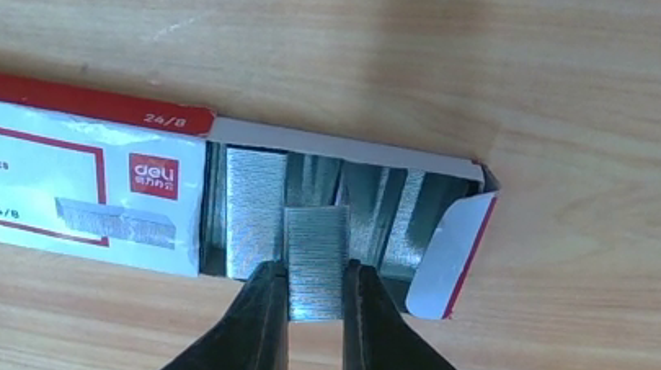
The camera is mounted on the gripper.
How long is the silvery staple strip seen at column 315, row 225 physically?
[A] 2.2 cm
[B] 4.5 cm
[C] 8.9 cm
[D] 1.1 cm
A
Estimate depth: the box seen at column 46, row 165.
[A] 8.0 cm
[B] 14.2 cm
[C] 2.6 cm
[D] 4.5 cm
B
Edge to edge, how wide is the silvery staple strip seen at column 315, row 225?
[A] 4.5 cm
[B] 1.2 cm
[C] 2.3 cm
B
